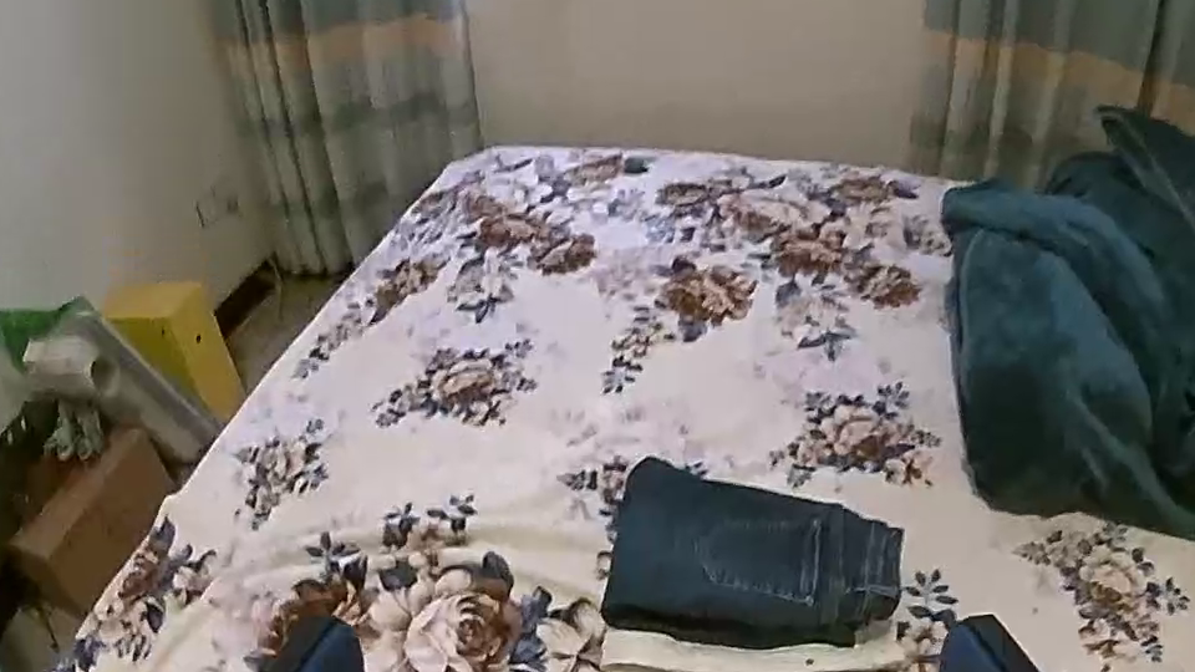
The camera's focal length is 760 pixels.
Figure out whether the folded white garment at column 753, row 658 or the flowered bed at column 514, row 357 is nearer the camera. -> Closer: the folded white garment
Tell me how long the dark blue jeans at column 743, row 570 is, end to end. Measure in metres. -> Roughly 0.294 meters.
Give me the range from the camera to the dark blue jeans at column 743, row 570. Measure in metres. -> It's roughly 0.742 meters from the lens.
